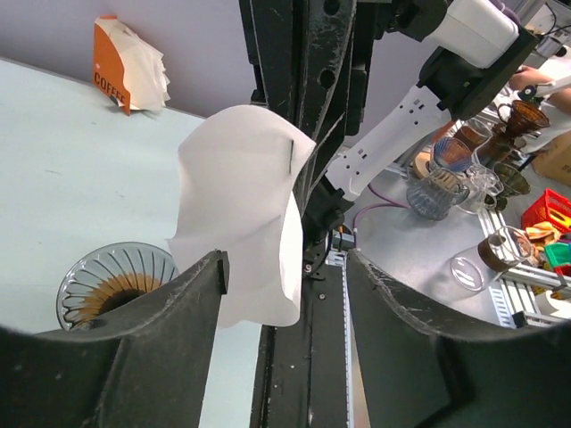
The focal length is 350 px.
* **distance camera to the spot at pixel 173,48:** 72.6cm
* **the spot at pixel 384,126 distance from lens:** 51.3cm
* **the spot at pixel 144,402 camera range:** 6.9cm
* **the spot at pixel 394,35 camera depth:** 68.8cm
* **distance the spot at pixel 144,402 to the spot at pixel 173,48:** 79.3cm
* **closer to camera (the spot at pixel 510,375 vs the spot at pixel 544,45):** the spot at pixel 510,375
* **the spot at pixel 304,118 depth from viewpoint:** 18.6cm
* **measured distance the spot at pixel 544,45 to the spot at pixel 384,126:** 60.2cm
